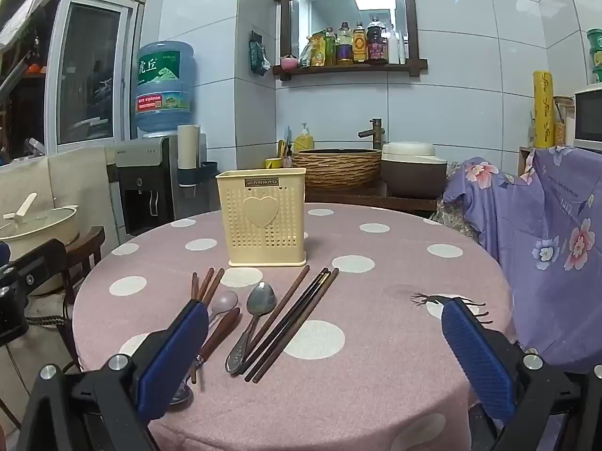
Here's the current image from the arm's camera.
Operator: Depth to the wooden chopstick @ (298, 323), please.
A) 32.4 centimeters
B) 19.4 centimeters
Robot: A
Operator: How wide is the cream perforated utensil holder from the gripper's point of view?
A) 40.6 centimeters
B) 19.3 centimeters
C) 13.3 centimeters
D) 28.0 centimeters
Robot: C
